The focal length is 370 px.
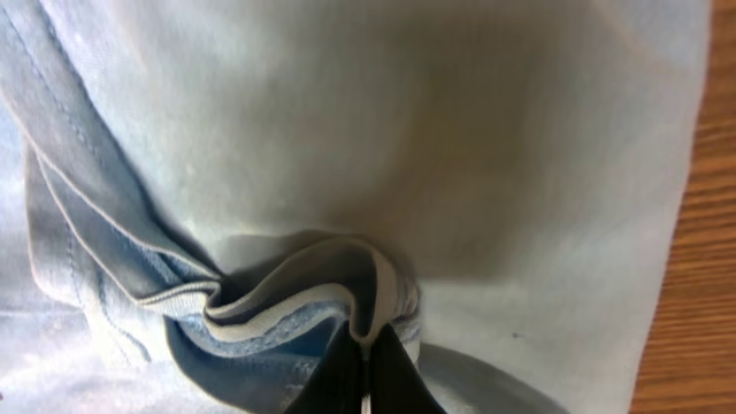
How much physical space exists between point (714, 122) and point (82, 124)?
0.179m

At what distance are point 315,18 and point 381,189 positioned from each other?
0.160 ft

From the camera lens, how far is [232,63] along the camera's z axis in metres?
0.099

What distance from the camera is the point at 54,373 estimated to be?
0.153 meters

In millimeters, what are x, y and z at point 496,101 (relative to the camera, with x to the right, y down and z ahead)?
(35, -27, 99)

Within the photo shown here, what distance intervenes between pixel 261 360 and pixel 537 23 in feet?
0.453

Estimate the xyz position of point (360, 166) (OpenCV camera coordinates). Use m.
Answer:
(-0.001, -0.011, 0.109)

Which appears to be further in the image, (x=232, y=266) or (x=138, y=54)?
(x=232, y=266)

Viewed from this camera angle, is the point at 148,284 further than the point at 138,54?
Yes

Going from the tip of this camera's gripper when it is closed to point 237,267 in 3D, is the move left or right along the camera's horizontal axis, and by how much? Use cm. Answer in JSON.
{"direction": "left", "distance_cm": 4.2}

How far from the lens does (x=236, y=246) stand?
12.2cm

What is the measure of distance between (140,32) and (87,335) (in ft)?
0.381

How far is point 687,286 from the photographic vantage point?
0.118 m

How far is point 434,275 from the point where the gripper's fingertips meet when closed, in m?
0.035

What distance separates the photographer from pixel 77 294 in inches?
5.17

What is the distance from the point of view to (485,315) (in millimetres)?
123

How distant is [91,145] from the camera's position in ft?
0.372

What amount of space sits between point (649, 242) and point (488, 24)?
83 millimetres

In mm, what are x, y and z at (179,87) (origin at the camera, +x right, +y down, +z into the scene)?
(-52, -33, 104)

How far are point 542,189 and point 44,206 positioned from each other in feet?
0.524

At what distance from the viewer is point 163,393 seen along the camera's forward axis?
152 millimetres

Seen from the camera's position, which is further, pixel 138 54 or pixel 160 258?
pixel 160 258

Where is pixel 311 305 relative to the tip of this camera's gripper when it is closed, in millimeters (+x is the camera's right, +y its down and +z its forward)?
(-17, -2, 27)

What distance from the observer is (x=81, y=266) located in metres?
0.128

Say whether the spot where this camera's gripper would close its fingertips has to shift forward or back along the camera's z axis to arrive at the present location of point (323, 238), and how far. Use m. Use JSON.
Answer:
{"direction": "forward", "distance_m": 0.024}
